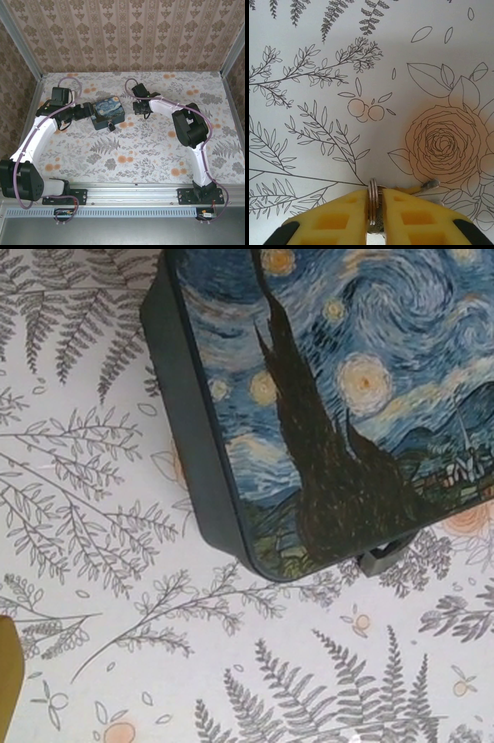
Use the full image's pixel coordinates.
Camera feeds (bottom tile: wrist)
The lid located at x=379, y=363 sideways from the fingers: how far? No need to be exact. right: 4 centimetres
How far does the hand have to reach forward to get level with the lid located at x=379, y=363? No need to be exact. 13 centimetres
